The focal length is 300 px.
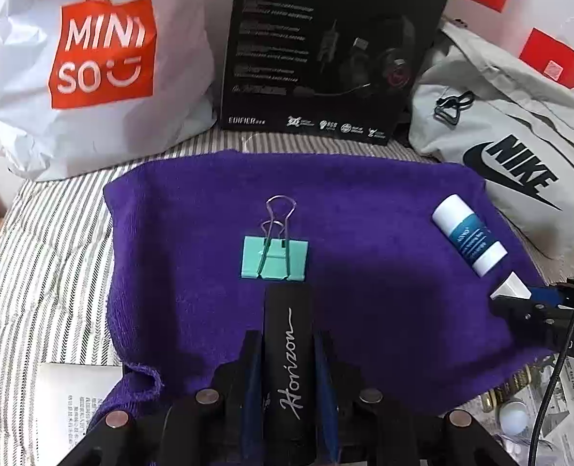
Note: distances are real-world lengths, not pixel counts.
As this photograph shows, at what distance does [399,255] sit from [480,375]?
0.118 meters

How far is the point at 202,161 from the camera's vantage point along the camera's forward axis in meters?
0.218

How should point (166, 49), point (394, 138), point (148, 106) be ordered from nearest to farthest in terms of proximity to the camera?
1. point (166, 49)
2. point (148, 106)
3. point (394, 138)

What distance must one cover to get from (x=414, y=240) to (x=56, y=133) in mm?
326

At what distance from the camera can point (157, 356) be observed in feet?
0.431

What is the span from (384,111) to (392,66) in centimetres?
6.1

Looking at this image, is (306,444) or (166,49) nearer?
(306,444)

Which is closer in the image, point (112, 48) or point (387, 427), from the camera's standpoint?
point (387, 427)

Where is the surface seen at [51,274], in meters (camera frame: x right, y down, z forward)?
(-0.179, 0.026, 0.171)

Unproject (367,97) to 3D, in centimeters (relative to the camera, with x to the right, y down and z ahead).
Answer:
(9.0, -15.6, 30.5)

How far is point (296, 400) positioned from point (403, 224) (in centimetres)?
20.3

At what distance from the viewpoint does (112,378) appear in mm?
136

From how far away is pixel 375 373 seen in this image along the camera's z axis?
16.3 centimetres

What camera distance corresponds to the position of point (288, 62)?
263 millimetres

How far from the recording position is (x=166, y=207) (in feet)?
0.669

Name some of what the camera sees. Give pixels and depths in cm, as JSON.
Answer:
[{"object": "teal metal binder clip", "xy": [274, 257], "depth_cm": 19.2}]

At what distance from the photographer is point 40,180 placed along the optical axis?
22.4 centimetres

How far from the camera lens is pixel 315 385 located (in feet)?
0.327
